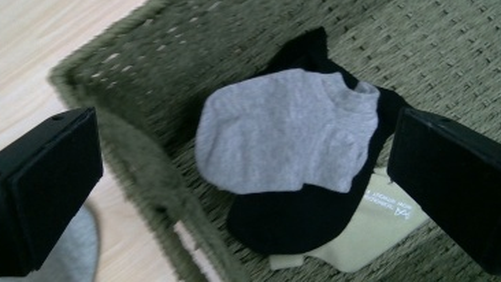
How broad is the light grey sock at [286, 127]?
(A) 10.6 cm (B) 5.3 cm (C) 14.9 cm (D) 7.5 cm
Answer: (D) 7.5 cm
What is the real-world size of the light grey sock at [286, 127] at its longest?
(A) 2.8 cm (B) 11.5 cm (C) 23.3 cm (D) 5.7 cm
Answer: (B) 11.5 cm
